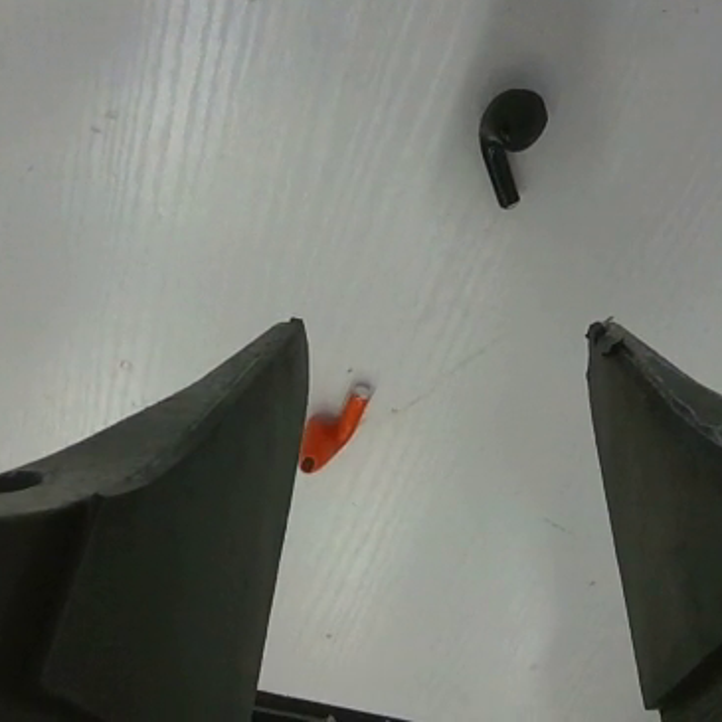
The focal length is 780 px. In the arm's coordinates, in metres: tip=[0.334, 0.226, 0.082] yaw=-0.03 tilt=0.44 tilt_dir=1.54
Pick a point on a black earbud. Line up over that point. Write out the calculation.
Black earbud: pixel (517, 117)
Going straight down, the gripper lands at: (448, 200)
Error right in the picture ≈ 0.017 m
Error up in the picture ≈ 0.026 m
Picture right, in the arm's axes = (cos(yaw), sin(yaw)) = (cos(-0.03), sin(-0.03)) = (1.000, -0.030)
Picture up, in the arm's axes = (-sin(yaw), cos(yaw)) = (0.030, 1.000)
Move = error right × picture right + error up × picture up = 0.017 × (1.000, -0.030) + 0.026 × (0.030, 1.000) = (0.018, 0.025) m
Target = tip + move = (0.334, 0.226) + (0.018, 0.025) = (0.352, 0.251) m
Distance to move = √(0.018² + 0.025²) = 0.031 m
Already lined up (within 0.02 m)? 0.031 ≥ 0.02, so no
